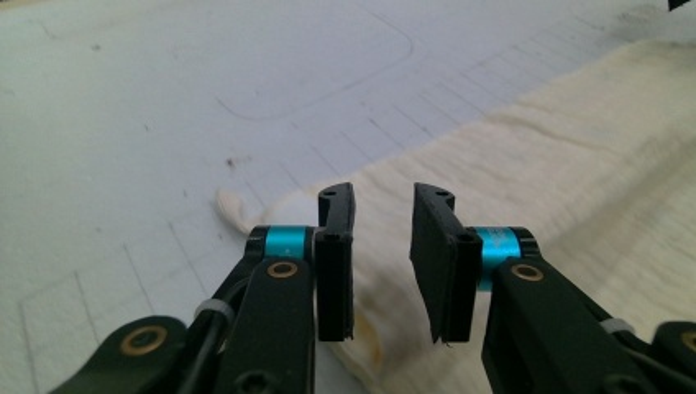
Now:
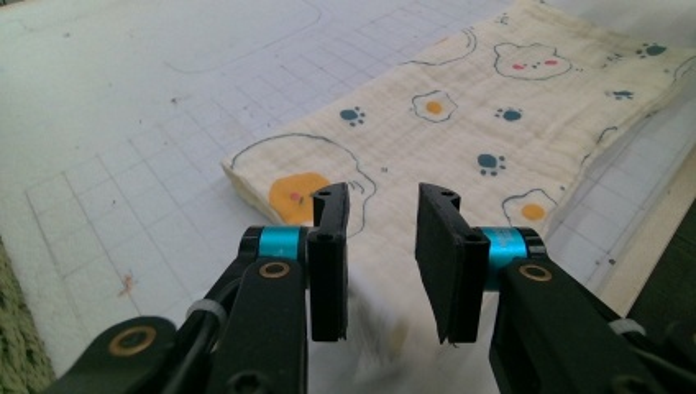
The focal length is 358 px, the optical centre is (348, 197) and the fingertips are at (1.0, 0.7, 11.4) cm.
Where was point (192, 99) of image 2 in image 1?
[255, 162]
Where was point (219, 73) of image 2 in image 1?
[289, 123]
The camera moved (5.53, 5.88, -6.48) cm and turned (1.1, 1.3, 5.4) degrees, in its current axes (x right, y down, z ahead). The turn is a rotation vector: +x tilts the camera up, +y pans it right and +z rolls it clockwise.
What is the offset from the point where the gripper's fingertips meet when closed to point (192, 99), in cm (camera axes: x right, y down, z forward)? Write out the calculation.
Same point in image 1: (255, 162)
Lens distortion: small
With the camera's turn undone = (255, 162) rotated by (-1.1, -1.3, -5.4) degrees = (244, 178)
Parallax in y = 178 - 99 = 79 px
Pixels from centre = 178 - 197 = -19 px
Depth = (focal length · move down - pixels from centre · move ahead) / parallax = (358 · 5.88 - (-19) · (-6.48)) / 79 = (2105.04 - 123.12) / 79 = 1981.92 / 79 = 25.1 cm
Right of the camera = (x - centre x) · depth / focal length = (192 - 348) · 25.1 / 358 = -10.9 cm
Down from the camera = (y - centre y) · depth / focal length = (99 - 197) · 25.1 / 358 = -6.9 cm
Offset = (right, down, depth) - fingertips = (-10.9, -6.9, 25.1) - (1.0, 0.7, 11.4) = (-11.9, -7.6, 13.7) cm
Between the fingers? no
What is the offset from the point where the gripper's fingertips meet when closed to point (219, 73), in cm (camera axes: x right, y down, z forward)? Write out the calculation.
Same point in image 1: (289, 123)
Lens distortion: small
With the camera's turn undone = (289, 123) rotated by (-1.1, -1.3, -5.4) degrees = (274, 136)
Parallax in y = 136 - 73 = 63 px
Pixels from centre = 136 - 197 = -61 px
Depth = (focal length · move down - pixels from centre · move ahead) / parallax = (358 · 5.88 - (-61) · (-6.48)) / 63 = (2105.04 - 395.28) / 63 = 1709.76 / 63 = 27.1 cm
Right of the camera = (x - centre x) · depth / focal length = (219 - 348) · 27.1 / 358 = -9.8 cm
Down from the camera = (y - centre y) · depth / focal length = (73 - 197) · 27.1 / 358 = -9.4 cm
Offset = (right, down, depth) - fingertips = (-9.8, -9.4, 27.1) - (1.0, 0.7, 11.4) = (-10.8, -10.1, 15.7) cm
Between the fingers? no
